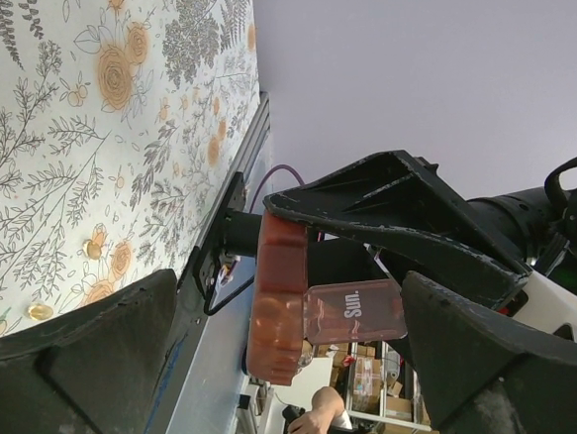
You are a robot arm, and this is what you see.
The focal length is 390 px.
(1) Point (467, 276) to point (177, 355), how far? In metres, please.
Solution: I'd say 0.383m.
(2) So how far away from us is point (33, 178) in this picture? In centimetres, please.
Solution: Roughly 21.9cm from the viewpoint.
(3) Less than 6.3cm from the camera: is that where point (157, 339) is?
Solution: no
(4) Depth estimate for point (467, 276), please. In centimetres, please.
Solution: 17.3cm from the camera.
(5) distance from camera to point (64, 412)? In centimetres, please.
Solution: Close to 7.6cm.
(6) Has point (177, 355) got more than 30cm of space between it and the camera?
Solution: yes
